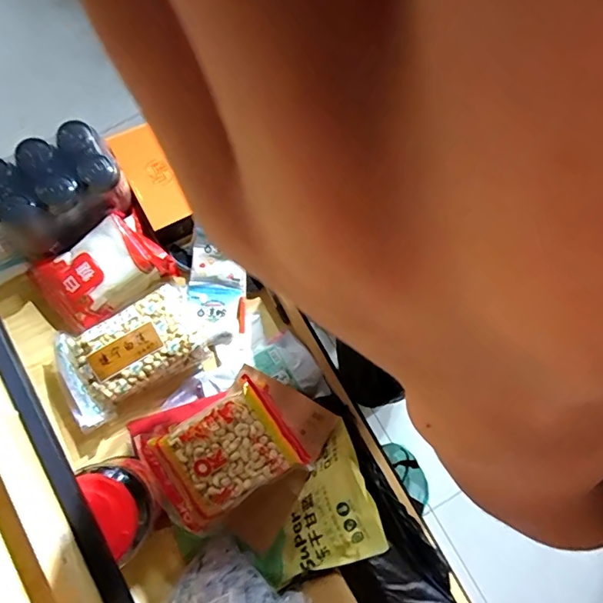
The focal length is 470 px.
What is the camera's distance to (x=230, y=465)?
25.29 inches

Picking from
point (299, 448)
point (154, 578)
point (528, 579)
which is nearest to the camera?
point (299, 448)

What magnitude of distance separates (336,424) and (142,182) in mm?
505

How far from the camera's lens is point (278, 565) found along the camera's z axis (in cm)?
73.9

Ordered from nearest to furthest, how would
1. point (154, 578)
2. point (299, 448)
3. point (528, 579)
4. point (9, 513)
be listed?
point (9, 513)
point (299, 448)
point (154, 578)
point (528, 579)

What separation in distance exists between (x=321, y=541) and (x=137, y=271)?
50.1 centimetres

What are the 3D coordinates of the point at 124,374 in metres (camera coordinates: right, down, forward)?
(-0.267, 0.110, 0.708)

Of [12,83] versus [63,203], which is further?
[12,83]

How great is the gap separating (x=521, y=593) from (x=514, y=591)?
1.7cm

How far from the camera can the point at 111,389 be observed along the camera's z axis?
27.91 inches

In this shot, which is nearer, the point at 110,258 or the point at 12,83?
the point at 110,258

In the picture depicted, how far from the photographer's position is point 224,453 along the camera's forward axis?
641mm

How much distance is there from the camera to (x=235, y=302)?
2.694ft

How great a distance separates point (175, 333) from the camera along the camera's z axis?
2.373ft

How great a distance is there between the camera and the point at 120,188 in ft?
2.440

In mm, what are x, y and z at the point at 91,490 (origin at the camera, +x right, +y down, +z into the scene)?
(-267, 240, 598)

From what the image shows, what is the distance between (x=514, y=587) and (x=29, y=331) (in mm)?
1499

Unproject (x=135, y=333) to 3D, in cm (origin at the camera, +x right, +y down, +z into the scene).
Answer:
(-24.9, 4.8, 70.8)

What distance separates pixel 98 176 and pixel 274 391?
423 millimetres

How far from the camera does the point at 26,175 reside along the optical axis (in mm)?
677

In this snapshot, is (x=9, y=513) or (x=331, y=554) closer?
(x=9, y=513)

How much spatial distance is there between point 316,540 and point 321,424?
0.547 ft

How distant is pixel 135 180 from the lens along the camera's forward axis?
0.766 meters
